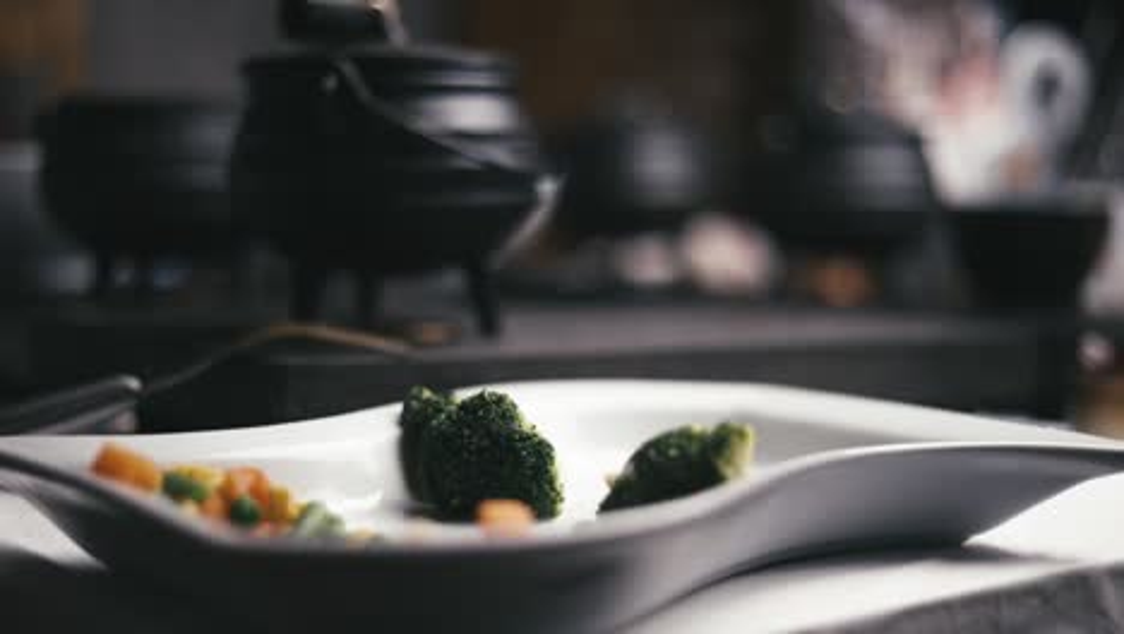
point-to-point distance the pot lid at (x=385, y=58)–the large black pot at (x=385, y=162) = 7 centimetres
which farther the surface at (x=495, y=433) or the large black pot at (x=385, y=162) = the large black pot at (x=385, y=162)
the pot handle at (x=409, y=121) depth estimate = 153 centimetres
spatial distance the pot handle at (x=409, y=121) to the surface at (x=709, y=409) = 39 centimetres
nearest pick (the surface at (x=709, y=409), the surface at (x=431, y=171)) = the surface at (x=709, y=409)
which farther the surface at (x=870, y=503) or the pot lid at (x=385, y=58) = the pot lid at (x=385, y=58)
